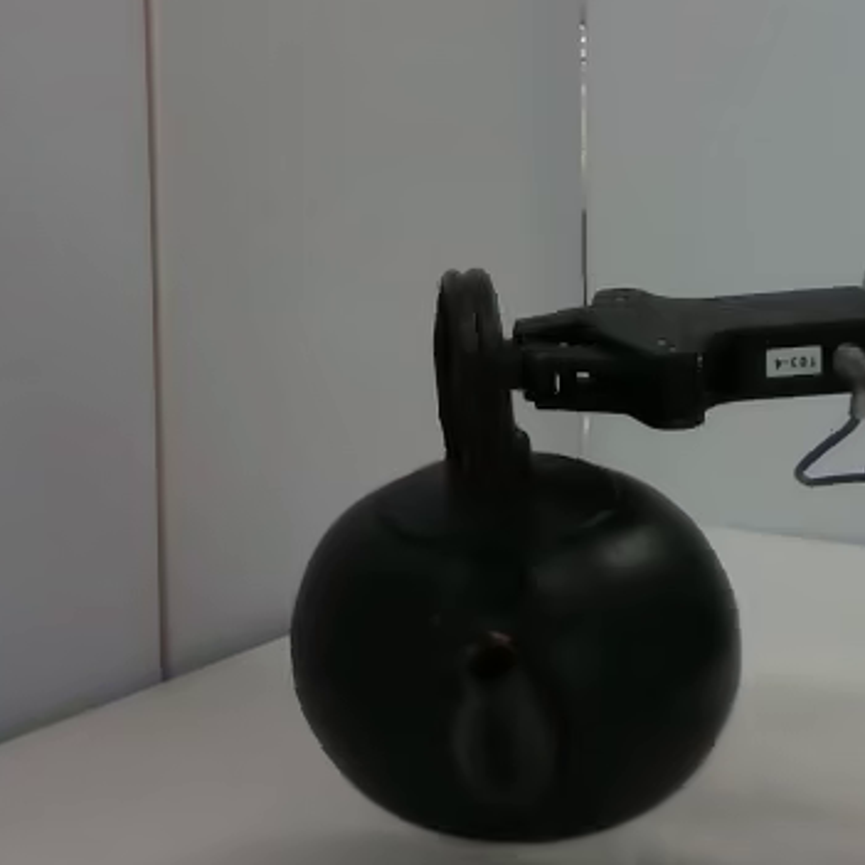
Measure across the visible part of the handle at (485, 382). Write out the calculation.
Physical size ~ 2.4 cm
Opposite edges: (437, 391), (514, 377)
Apparent size = sqrt((514 - 437)**2 + (391 - 377)**2) = 78 px
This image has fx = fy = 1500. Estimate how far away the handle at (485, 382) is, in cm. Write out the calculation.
Distance = focal length * physical size / apparent size = 1500 * 2.4 / 78 = 46.2 cm
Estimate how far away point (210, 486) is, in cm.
70.1
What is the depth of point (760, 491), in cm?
92.9
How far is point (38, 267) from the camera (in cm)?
61.3
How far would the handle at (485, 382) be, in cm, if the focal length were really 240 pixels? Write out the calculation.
Distance = focal length * physical size / apparent size = 240 * 2.4 / 78 = 7.4 cm
